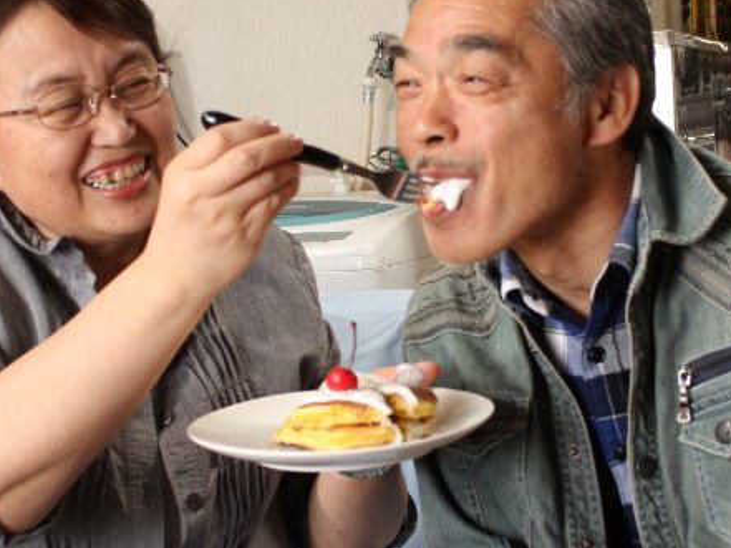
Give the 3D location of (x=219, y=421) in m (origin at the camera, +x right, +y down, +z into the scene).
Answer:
(-0.14, 0.14, 1.15)

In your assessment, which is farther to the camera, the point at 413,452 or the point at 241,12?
the point at 241,12

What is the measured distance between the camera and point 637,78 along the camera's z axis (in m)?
1.25

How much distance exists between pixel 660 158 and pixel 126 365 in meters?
0.62

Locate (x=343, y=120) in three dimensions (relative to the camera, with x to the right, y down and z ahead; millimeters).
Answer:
(-69, -492, 3738)

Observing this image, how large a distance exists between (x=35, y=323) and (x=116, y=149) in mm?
219

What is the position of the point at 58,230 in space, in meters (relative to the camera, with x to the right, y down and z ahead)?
(-0.34, -0.05, 1.31)

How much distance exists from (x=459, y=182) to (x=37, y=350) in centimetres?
44

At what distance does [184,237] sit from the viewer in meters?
1.02

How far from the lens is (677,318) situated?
3.96 feet

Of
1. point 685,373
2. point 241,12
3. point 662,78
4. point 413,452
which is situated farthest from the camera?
point 241,12

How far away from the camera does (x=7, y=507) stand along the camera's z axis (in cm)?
112

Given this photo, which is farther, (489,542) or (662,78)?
(662,78)

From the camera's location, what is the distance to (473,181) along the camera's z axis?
1.19 m

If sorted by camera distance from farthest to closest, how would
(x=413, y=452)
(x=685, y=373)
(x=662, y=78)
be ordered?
(x=662, y=78)
(x=685, y=373)
(x=413, y=452)

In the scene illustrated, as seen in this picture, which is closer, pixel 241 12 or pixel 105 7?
pixel 105 7

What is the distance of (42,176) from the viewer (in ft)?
4.13

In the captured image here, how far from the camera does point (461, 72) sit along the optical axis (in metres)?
1.19

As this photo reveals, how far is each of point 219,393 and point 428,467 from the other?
258 mm

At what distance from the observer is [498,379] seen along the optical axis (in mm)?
1326

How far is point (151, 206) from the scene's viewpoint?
1292 millimetres

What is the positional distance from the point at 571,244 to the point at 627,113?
15 cm

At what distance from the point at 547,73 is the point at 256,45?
2.73m
